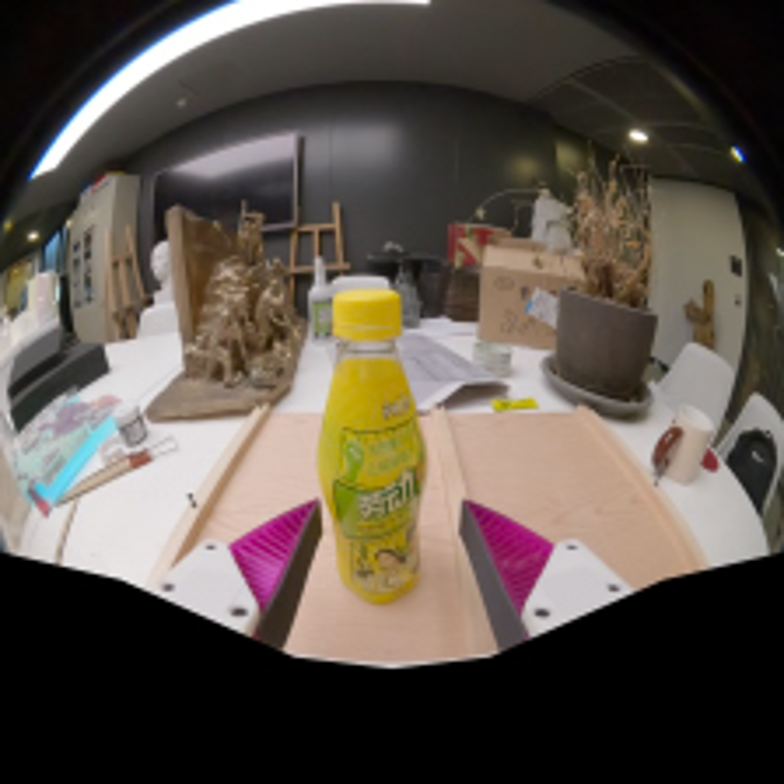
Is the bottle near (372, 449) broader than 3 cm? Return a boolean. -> true
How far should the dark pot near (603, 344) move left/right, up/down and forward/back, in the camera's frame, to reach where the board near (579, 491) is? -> left: 13.9 cm; down: 20.3 cm; back: 12.7 cm
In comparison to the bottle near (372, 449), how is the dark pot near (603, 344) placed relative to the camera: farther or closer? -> farther
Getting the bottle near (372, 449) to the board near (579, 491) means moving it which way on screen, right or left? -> right
